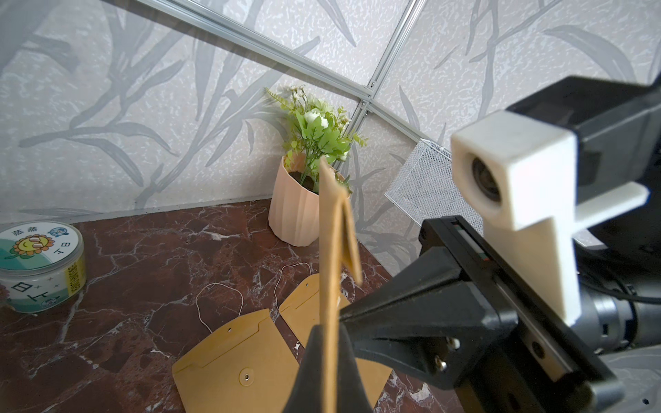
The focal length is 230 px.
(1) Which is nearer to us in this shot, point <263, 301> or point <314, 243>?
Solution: point <263, 301>
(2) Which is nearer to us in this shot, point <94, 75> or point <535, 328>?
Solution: point <535, 328>
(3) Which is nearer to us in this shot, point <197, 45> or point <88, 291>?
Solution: point <88, 291>
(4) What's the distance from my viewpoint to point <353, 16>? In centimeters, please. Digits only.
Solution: 59.3
